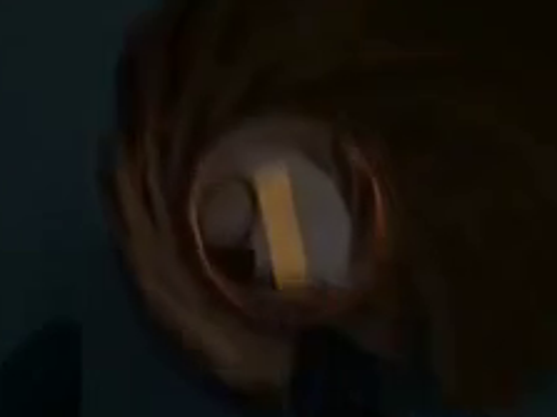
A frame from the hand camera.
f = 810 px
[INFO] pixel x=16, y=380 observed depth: 8.1 centimetres
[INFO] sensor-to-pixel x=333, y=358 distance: 9.6 centimetres
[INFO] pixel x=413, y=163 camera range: 24.7 centimetres
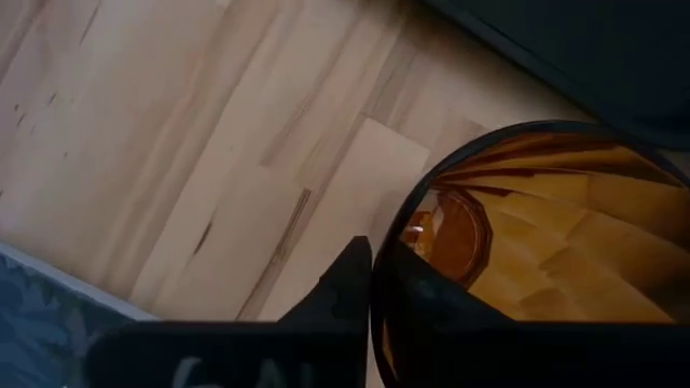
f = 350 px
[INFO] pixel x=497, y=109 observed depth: 19.6 centimetres
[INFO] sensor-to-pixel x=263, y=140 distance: 19.2 centimetres
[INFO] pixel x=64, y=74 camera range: 18.8 centimetres
